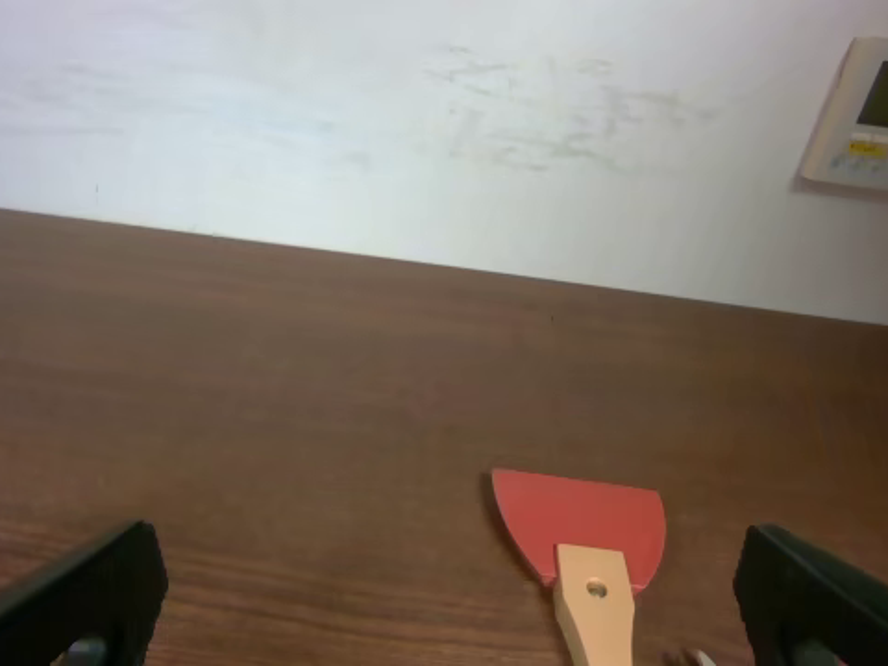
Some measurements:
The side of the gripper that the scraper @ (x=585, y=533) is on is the right.
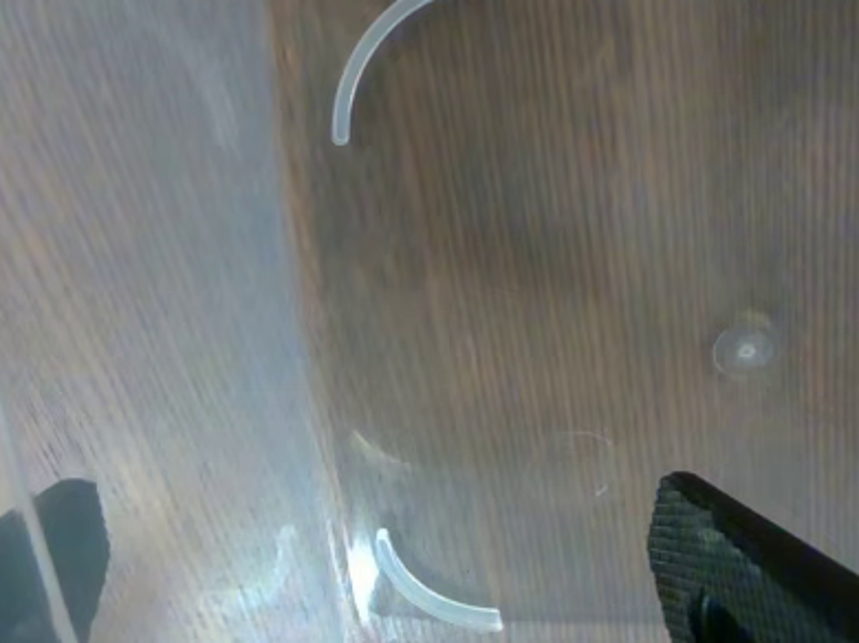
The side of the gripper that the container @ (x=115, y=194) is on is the left.
